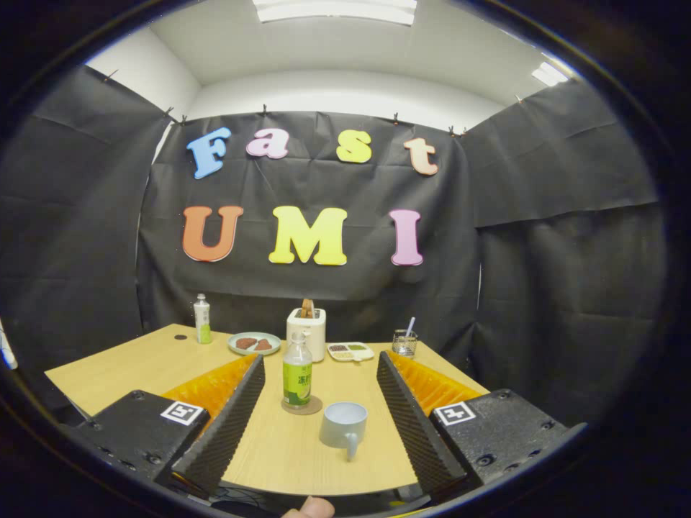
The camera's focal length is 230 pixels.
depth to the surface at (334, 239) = 104.1 centimetres
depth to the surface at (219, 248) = 94.7 centimetres
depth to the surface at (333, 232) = 104.8 centimetres
